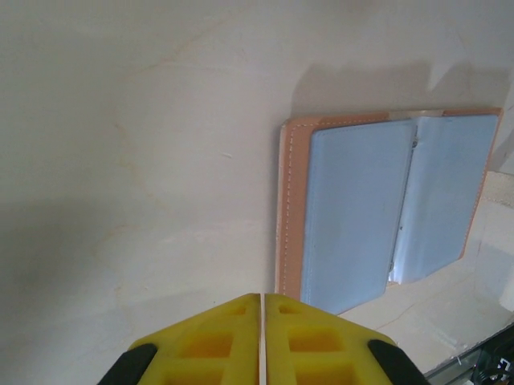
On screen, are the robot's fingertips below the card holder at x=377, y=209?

Yes

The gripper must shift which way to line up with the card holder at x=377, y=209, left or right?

Right

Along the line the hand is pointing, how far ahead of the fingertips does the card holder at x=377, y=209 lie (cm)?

6.3 cm

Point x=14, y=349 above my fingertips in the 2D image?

No

